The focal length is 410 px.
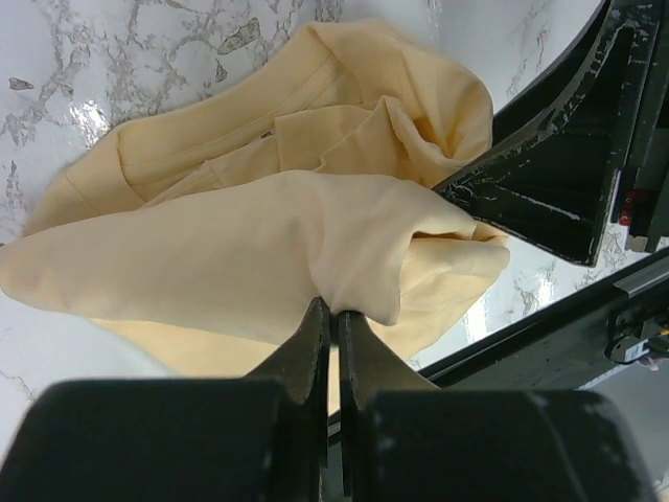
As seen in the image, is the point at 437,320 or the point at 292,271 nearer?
the point at 292,271

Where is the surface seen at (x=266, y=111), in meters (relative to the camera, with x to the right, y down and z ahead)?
(-0.042, -0.080, 0.231)

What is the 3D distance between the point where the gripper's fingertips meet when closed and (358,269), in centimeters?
2.3

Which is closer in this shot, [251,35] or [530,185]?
[530,185]

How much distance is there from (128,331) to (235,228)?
0.13 meters

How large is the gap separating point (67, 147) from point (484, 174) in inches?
8.11

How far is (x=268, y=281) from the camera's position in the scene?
163mm

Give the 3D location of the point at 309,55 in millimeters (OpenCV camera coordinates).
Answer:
(-17, -109, 226)

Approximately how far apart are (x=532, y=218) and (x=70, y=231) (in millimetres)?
210

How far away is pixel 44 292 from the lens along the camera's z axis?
0.612 ft

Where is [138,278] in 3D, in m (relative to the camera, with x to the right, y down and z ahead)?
(-0.090, 0.011, 0.181)

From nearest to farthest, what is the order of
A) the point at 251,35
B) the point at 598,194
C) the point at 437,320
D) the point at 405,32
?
the point at 598,194 → the point at 251,35 → the point at 405,32 → the point at 437,320

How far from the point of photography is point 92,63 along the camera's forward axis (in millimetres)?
197

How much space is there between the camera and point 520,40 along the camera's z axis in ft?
0.89

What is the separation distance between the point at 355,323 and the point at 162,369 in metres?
0.22

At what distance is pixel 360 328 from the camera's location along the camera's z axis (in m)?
0.11

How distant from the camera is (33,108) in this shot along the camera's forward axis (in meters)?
0.20

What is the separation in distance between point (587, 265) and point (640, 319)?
0.39m

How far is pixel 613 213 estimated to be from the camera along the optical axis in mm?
170

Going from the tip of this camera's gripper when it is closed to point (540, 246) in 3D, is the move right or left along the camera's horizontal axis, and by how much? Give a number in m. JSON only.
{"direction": "right", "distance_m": 0.090}

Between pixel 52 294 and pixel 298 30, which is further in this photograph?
pixel 298 30

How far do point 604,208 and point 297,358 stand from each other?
0.424ft

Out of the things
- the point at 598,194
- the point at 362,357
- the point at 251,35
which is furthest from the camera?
the point at 251,35

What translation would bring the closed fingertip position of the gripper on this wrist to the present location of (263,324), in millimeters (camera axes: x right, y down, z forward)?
(-30, 11, 18)

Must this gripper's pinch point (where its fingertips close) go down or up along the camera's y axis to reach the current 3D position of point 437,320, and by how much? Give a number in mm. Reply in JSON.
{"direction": "down", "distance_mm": 30}

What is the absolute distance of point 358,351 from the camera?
0.09m

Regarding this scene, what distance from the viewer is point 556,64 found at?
7.18 inches
